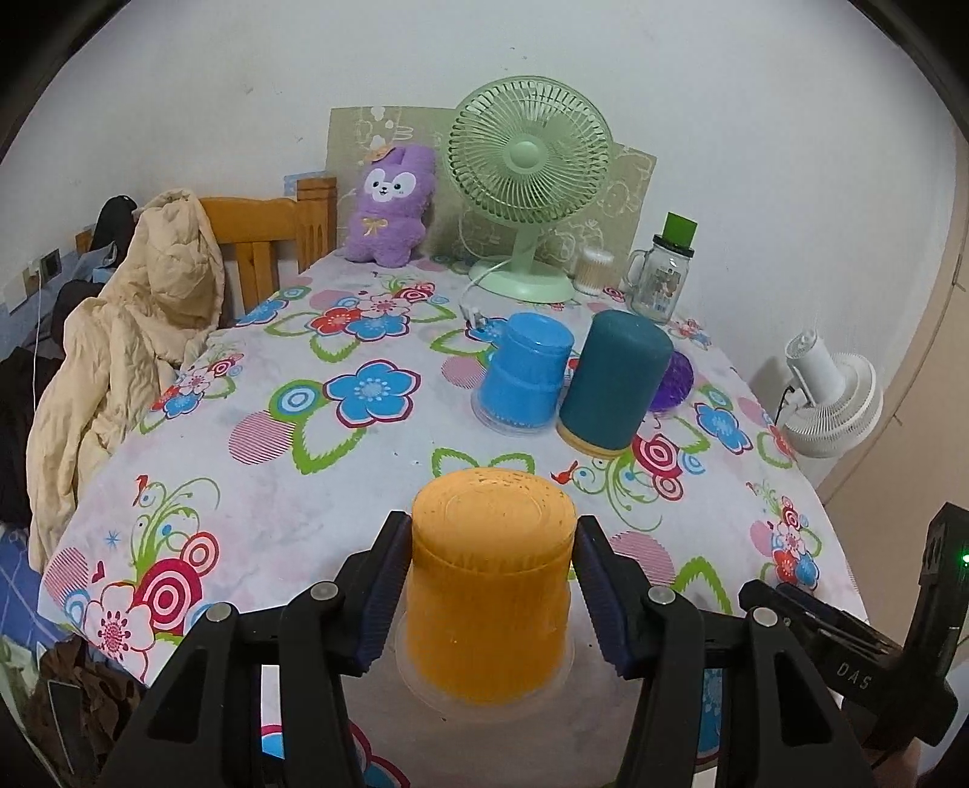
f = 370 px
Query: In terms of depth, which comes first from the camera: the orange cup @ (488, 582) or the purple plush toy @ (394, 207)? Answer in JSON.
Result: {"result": "orange cup"}
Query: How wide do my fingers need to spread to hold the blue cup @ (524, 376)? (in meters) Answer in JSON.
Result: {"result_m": 0.060}
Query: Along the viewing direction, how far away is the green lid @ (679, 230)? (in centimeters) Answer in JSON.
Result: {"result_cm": 47.9}
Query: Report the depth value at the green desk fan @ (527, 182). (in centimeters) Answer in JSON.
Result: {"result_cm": 39.2}
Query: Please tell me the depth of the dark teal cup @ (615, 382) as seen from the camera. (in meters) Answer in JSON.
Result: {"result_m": 0.257}
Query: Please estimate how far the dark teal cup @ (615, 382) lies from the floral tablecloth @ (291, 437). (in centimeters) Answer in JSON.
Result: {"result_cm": 24.9}
